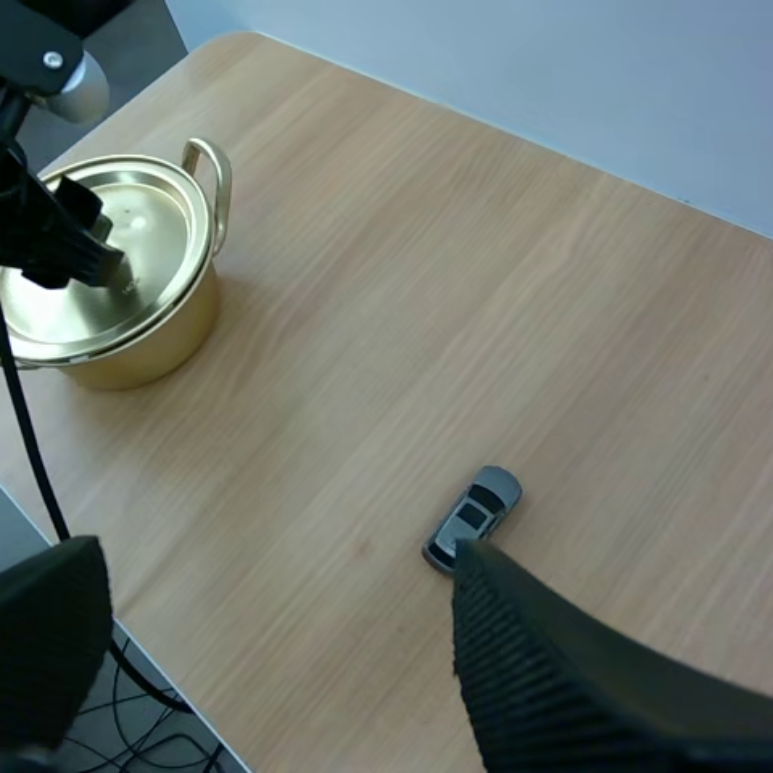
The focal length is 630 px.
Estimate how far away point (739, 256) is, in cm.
40.6
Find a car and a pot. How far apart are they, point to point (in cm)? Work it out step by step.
Car: at (491, 495), depth ≈ 34.1 cm
Pot: at (115, 337), depth ≈ 36.6 cm
Difference in the image plane ≈ 23.3 cm
Depth difference = 36.6 - 34.1 = 2.5 cm
Straight-line distance = √(difference in the image plane² + depth difference²) = √(23.3² + 2.5²) = 23.4 cm
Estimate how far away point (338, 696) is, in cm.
32.2
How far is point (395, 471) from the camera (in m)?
0.375
